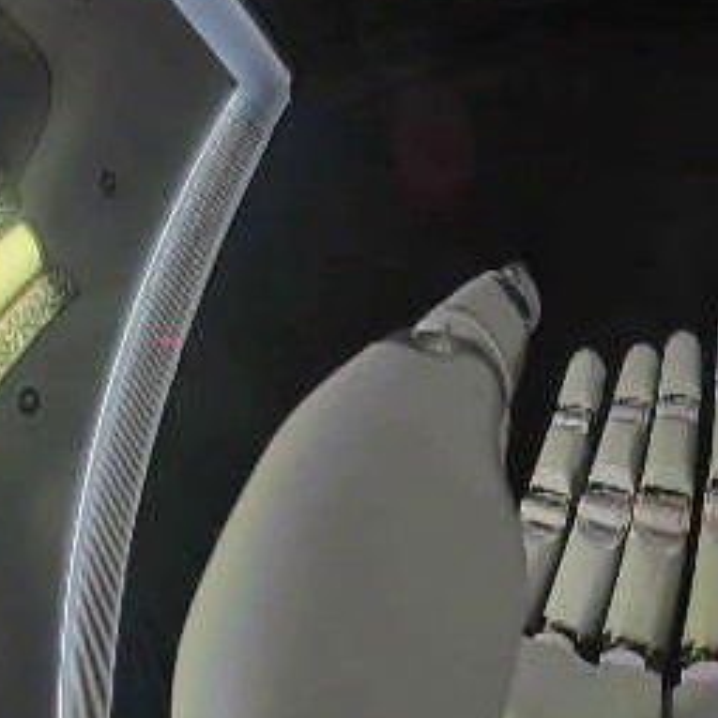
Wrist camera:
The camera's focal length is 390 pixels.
1. Could you tell me how far apart the point at column 235, row 181 and the point at column 128, row 449 really are? (in m)
0.96
2. Could you tell me how far apart the point at column 175, row 187 and the point at column 133, row 449 really are? (in m)
0.85
3. Could you tell me how far apart the point at column 119, row 463 and the point at column 159, row 347 really are? (in m)
0.37
4. Is the point at column 175, row 187 set back farther from the camera than the point at column 133, row 449? Return a boolean.
true
5. distance camera the point at column 128, row 449
(in m)
1.30
6. How far away does the point at column 119, row 463 sit from the point where this was shot? (in m)
1.28
7. The point at column 125, row 322 vs the point at column 235, row 181: is the first one nearer the camera? Return a boolean.
true
